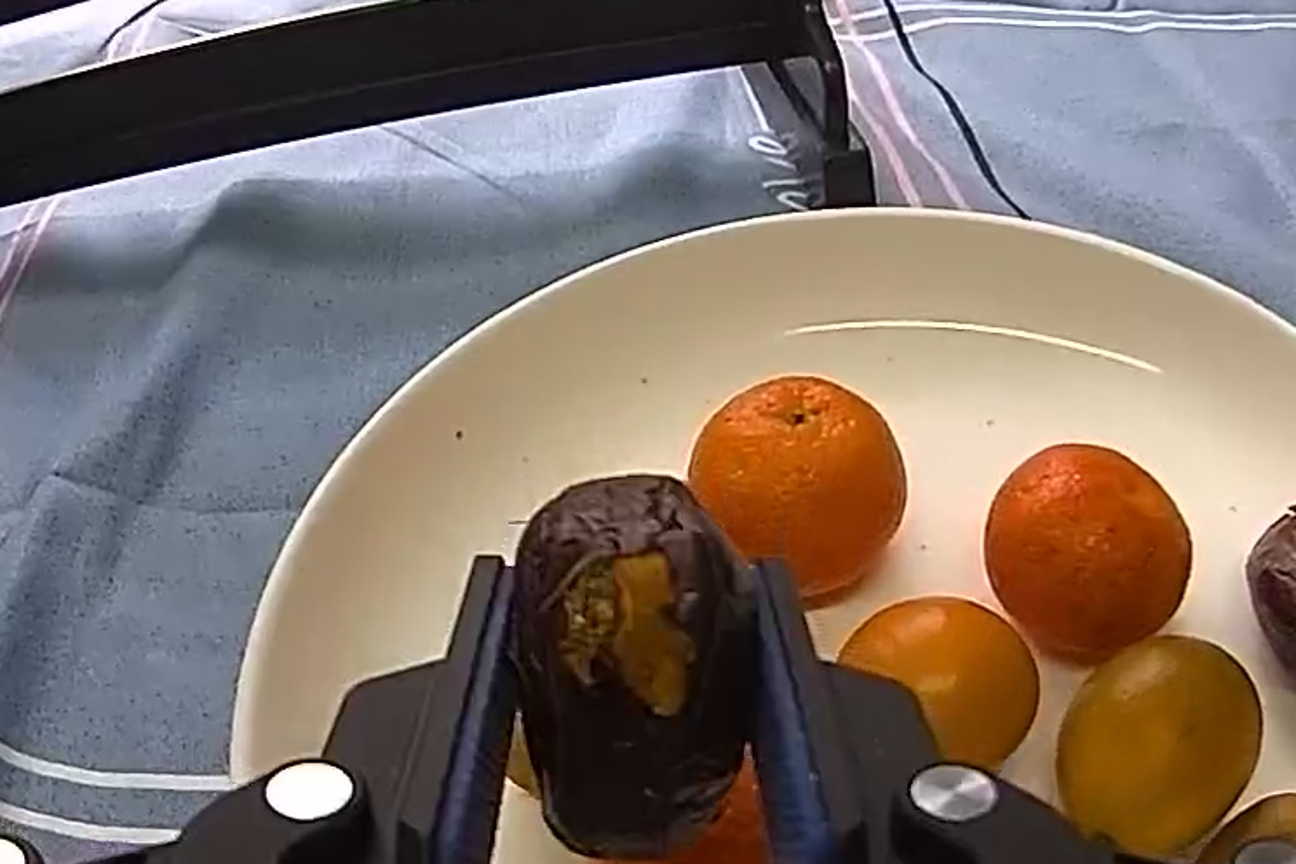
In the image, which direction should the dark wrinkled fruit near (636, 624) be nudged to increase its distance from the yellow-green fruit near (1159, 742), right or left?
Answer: Left.
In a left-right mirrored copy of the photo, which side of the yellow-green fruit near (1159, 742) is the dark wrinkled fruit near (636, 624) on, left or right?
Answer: Right.
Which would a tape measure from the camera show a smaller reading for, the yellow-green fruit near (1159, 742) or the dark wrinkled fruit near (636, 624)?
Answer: The dark wrinkled fruit.
